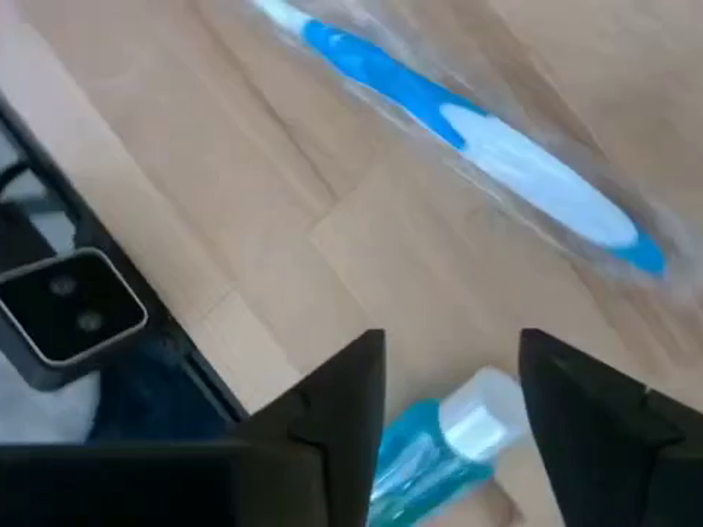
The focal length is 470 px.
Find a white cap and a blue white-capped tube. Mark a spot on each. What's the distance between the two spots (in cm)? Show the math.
White cap: at (485, 403), depth ≈ 16.2 cm
Blue white-capped tube: at (440, 438), depth ≈ 17.4 cm
Offset in the image plane ≈ 2.2 cm
Depth offset = 17.4 - 16.2 = 1.2 cm
Straight-line distance = √(offset in the image plane² + depth offset²) = √(2.2² + 1.2²) = 2.5 cm
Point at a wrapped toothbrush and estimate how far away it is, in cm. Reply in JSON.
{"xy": [478, 139], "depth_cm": 13.0}
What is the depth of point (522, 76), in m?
0.122
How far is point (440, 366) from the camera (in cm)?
16.6
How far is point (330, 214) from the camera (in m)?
0.163
